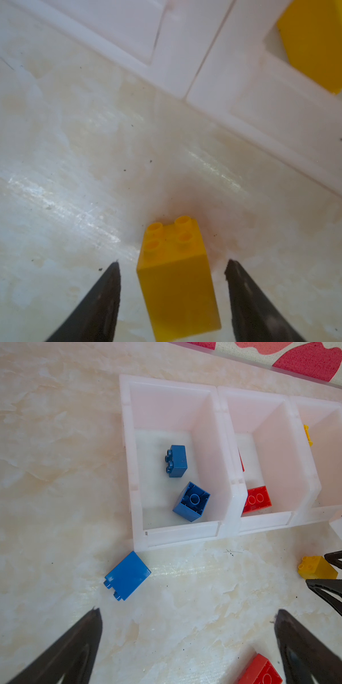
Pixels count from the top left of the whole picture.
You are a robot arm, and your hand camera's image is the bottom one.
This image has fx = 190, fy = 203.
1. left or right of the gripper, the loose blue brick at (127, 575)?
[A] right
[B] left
B
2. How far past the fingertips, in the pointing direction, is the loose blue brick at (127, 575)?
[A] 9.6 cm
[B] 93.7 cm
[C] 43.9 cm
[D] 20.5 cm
A
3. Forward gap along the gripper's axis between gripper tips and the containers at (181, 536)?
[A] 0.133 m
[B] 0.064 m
A
